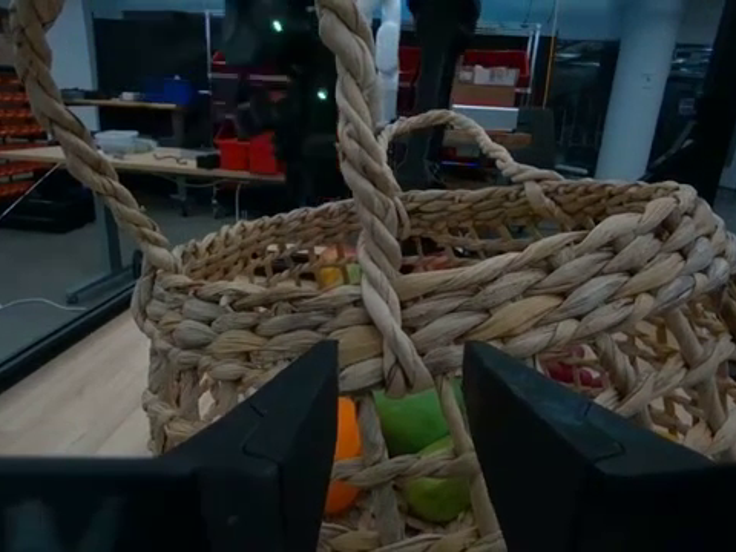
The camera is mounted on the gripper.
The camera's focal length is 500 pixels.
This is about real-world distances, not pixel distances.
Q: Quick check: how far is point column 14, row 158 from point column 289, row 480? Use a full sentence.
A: The 3D distance between point column 14, row 158 and point column 289, row 480 comes to 2.98 m.
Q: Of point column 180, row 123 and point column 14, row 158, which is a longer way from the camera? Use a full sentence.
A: Between point column 180, row 123 and point column 14, row 158, the one lying at greater depth is point column 180, row 123.
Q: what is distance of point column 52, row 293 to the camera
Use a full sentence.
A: As far as I can tell, point column 52, row 293 is 2.76 m from the camera.
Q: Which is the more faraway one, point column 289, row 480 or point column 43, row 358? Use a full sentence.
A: For point column 289, row 480 versus point column 43, row 358, the deeper object is point column 43, row 358.
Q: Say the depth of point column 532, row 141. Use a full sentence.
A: From the lens, point column 532, row 141 is about 2.16 m away.
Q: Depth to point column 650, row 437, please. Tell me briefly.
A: The scene depth at point column 650, row 437 is 0.06 m.
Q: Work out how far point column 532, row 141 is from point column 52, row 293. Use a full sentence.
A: From point column 532, row 141 to point column 52, row 293 it is 2.64 m.
